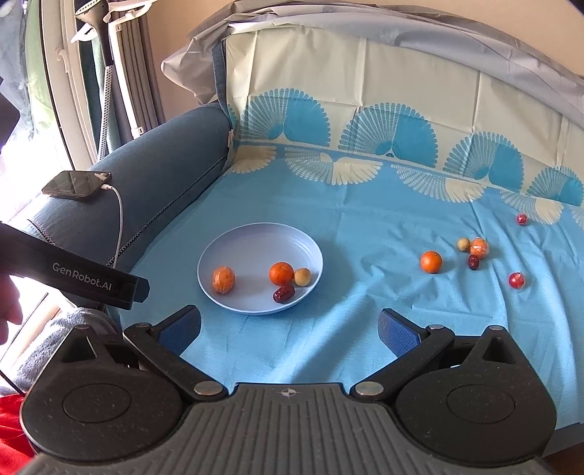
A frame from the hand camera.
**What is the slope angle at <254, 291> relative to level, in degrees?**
2 degrees

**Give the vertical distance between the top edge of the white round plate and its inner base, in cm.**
1.9 cm

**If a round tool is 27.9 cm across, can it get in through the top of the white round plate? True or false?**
false

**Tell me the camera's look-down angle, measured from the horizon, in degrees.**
40 degrees

